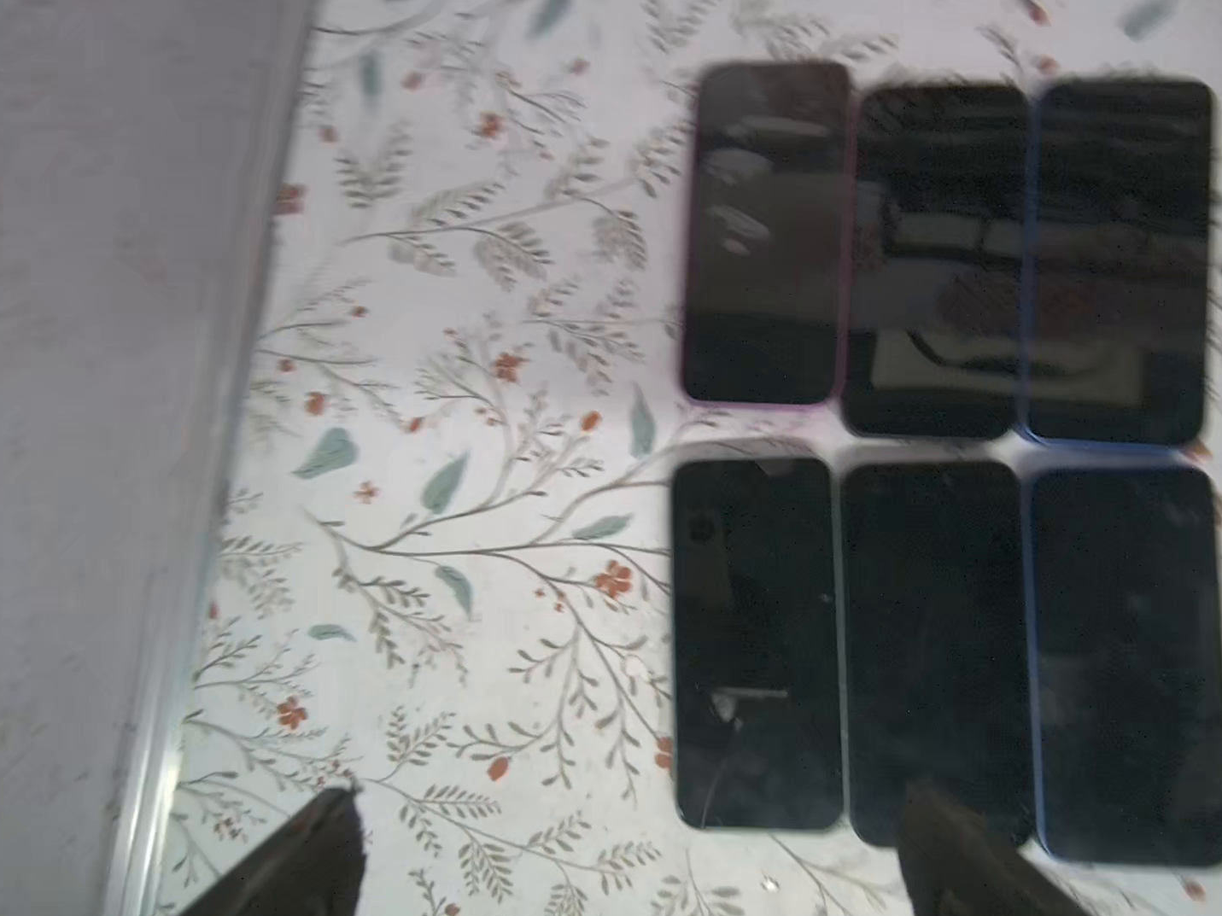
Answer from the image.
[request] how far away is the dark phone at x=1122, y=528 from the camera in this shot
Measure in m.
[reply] It's 0.230m away.
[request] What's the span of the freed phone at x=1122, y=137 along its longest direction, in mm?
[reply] It measures roughly 146mm.
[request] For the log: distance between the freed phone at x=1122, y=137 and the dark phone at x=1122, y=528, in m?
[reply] Roughly 0.155m.
